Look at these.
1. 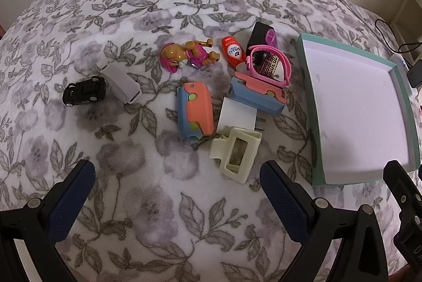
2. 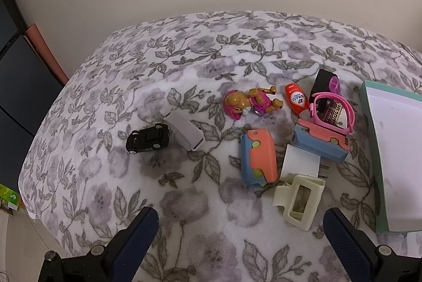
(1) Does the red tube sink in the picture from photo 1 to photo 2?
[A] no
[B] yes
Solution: [B] yes
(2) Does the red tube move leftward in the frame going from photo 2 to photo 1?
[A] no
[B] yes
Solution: [B] yes
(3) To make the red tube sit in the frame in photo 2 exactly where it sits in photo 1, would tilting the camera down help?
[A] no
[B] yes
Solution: [B] yes
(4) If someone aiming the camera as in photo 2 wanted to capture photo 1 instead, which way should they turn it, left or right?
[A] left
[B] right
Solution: [B] right
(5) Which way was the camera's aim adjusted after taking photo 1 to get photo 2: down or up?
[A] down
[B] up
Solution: [B] up
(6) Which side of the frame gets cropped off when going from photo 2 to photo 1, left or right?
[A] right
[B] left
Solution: [B] left
